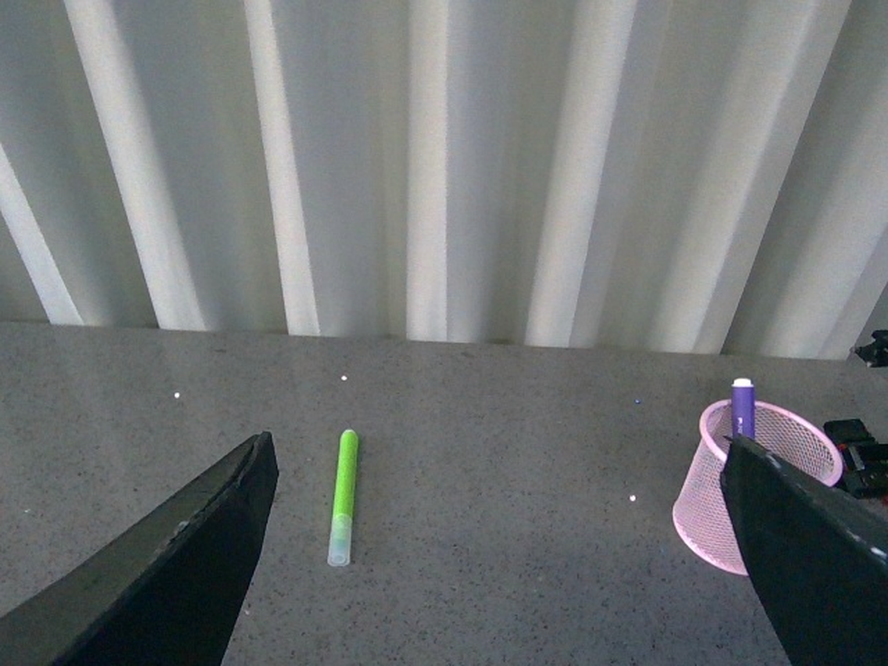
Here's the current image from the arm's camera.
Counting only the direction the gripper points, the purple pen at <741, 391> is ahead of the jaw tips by 25.5cm.
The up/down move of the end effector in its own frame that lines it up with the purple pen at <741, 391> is 16.5cm down.
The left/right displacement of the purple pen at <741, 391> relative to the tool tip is 21.1cm to the right.
